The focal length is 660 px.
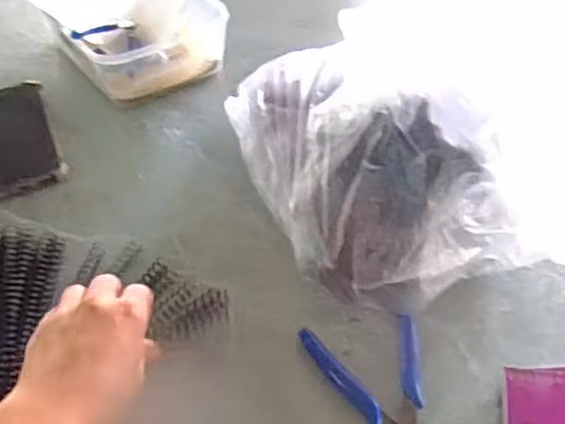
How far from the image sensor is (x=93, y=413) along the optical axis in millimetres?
365

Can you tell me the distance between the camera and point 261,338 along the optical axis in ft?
1.630

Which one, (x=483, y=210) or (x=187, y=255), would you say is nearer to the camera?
(x=483, y=210)

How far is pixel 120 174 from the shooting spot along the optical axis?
2.119 feet

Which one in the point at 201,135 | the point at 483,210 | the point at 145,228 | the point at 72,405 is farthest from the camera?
the point at 201,135

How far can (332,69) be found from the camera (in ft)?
1.944

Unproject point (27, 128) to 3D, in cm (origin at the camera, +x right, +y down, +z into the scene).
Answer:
(-25.7, -8.5, 67.8)

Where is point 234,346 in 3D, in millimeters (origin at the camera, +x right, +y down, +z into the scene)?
(-35, 99, 491)

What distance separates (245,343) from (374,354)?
0.095 meters

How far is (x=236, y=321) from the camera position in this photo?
509mm

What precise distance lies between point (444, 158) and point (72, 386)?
0.309 metres

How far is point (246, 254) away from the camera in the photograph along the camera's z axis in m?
0.555

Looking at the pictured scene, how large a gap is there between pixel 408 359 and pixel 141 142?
36.2 cm

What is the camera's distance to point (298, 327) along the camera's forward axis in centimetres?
50.2

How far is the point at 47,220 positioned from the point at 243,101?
21.3cm

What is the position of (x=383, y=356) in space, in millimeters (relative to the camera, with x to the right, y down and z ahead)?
(73, 103, 476)

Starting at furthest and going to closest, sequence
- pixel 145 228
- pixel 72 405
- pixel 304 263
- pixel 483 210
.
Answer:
pixel 145 228 > pixel 304 263 > pixel 483 210 > pixel 72 405

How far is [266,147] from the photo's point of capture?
1.991 ft

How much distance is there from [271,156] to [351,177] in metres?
0.095

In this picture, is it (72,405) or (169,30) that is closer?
(72,405)

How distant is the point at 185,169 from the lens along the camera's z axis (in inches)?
25.41

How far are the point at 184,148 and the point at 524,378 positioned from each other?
0.387m

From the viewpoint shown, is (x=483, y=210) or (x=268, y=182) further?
(x=268, y=182)
